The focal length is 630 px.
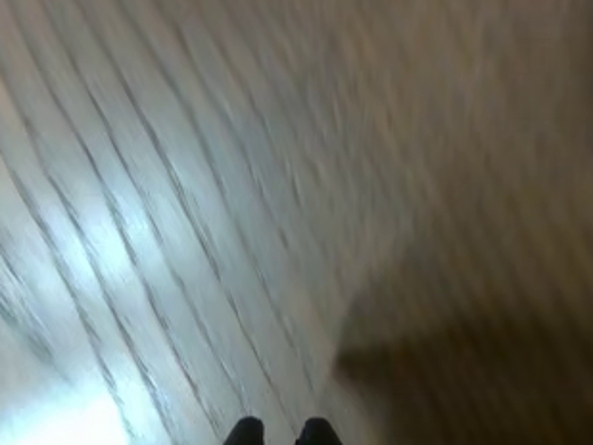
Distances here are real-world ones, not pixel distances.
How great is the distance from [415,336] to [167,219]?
5.2 cm

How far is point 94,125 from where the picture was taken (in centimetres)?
12.1

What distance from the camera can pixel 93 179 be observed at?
4.78 inches

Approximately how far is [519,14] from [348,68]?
3.1 cm

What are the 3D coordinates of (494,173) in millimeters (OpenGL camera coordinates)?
(35, 9, -113)

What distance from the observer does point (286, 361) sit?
0.119 meters

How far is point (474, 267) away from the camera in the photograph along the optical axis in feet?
0.374

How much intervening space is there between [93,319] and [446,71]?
0.271 ft

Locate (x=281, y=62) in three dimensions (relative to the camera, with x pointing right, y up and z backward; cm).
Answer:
(-0.3, 3.0, -11.6)

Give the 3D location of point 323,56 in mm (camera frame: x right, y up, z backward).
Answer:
(5, 30, -115)

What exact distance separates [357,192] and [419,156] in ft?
0.042

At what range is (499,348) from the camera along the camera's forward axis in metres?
0.115

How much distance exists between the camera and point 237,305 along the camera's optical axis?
0.120 m

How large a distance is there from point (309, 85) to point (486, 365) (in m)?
0.061

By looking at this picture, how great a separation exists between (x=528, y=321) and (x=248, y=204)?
5.6cm

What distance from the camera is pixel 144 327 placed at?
122 millimetres

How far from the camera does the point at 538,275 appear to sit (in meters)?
0.113

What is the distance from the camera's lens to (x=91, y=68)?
0.120 meters
